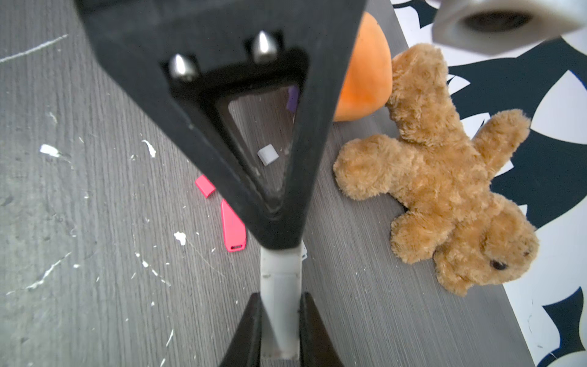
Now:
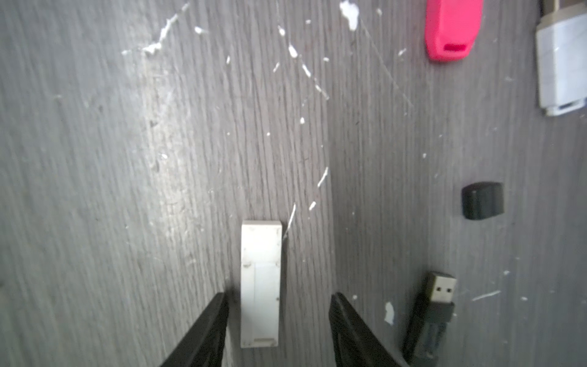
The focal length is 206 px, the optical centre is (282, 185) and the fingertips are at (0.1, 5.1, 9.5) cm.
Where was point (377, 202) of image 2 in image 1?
[211, 342]
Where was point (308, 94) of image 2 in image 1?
[156, 286]
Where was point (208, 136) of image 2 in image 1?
[75, 336]
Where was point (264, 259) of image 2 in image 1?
out of view
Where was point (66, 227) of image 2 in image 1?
out of view
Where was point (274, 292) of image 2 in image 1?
out of view
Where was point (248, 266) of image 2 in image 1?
out of view
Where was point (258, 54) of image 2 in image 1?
[120, 270]
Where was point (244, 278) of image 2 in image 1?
out of view
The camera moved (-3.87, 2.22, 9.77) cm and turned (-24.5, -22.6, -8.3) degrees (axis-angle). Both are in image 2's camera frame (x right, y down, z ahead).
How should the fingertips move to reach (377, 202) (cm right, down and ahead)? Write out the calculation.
Same point in image 1: (211, 342)
Lens distortion: small
Without the rotation = (211, 342) rotated by (24.5, 22.6, 8.3) degrees = (289, 223)
Parallax in x = 289 - 377 = -88 px
Pixels from centre = 289 - 282 = 7 px
Depth = (focal length * move right - pixels from centre * move ahead) / parallax = (206 * (-3.87) - 7 * 9.77) / (-88) = (-797.22 - 68.39) / (-88) = -865.61 / (-88) = 9.8 cm
Right of the camera = (x - centre x) * depth / focal length = (377 - 282) * 9.8 / 206 = 4.5 cm
Down from the camera = (y - centre y) * depth / focal length = (202 - 185) * 9.8 / 206 = 0.8 cm
Offset = (right, down, depth) - fingertips = (4.5, 0.8, 9.8) - (0.1, 5.1, 9.5) = (4.4, -4.3, 0.3) cm
Between the fingers? no
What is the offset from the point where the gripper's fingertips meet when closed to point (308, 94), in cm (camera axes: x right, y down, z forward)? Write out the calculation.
Same point in image 1: (156, 286)
Lens distortion: small, but non-square pixels can throw off triangulation
Estimated depth: about 8.9 cm
Right of the camera: about 1.1 cm
Down from the camera: about -3.7 cm
Offset = (right, down, depth) - fingertips = (1.1, -3.7, 8.9) - (0.1, 5.1, 9.5) = (1.0, -8.8, -0.6) cm
Between the fingers? no
